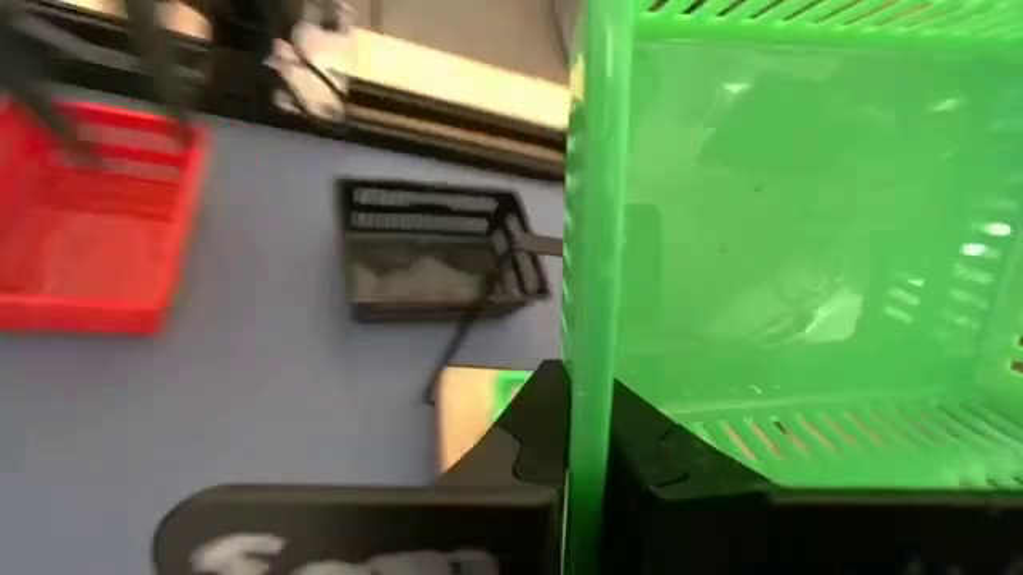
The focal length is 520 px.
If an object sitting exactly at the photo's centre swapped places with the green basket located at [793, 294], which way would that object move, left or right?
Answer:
Right
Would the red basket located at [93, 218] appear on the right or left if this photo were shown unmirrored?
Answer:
Left
